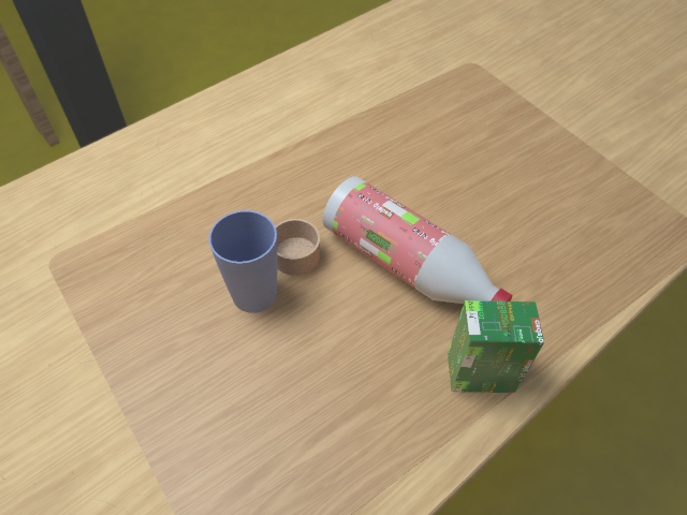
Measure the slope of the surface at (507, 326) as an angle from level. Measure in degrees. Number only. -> 0
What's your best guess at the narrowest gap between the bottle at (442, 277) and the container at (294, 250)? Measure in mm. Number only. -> 11
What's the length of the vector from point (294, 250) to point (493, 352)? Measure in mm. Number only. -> 267
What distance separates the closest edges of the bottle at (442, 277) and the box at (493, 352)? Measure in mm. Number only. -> 25
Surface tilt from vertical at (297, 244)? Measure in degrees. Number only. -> 89
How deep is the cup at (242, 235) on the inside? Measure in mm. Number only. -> 94
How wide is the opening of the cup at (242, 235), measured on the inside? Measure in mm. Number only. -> 61
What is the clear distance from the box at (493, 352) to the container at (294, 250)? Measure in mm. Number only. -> 176
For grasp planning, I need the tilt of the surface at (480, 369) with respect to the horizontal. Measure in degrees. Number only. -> 90
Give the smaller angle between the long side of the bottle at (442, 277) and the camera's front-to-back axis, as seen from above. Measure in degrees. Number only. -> 51
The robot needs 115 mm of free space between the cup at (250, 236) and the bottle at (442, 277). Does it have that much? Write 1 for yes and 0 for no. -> 0
